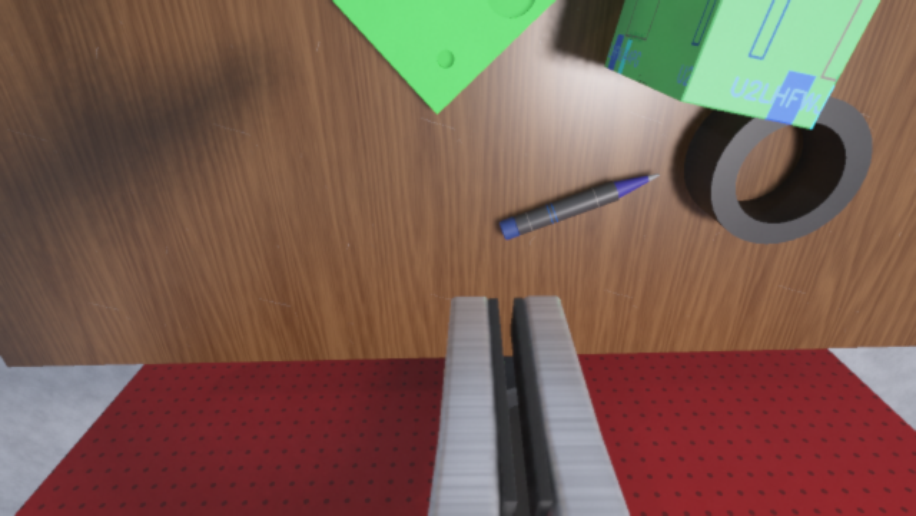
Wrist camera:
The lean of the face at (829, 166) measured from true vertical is 0°.
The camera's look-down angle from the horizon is 62°.
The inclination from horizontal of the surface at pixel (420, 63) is 0°.
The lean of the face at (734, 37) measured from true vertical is 90°.
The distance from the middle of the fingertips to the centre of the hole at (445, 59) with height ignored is 0.03 m.
